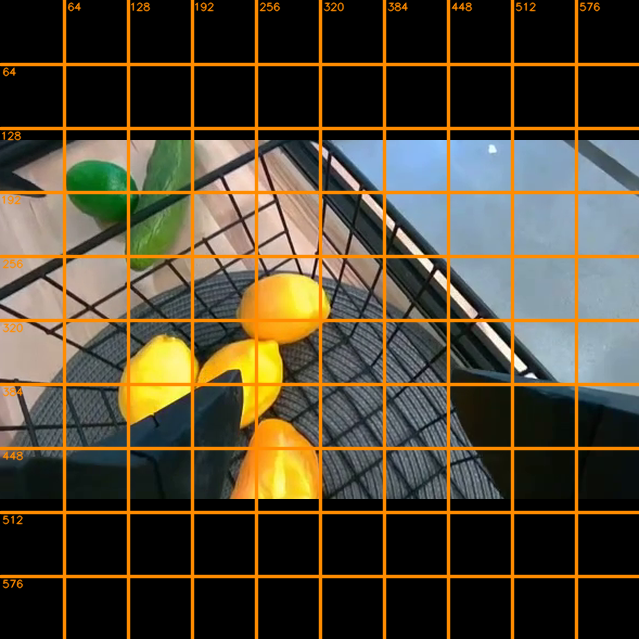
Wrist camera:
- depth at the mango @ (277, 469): 20.0 cm
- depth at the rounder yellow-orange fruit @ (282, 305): 24.6 cm
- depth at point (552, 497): 6.8 cm
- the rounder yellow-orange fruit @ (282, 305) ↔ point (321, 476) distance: 12.3 cm
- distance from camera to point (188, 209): 35.3 cm
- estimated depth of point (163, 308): 31.0 cm
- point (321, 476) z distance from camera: 24.6 cm
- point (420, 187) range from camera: 143.6 cm
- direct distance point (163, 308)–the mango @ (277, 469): 18.5 cm
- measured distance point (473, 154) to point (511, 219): 35.4 cm
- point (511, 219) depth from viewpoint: 134.5 cm
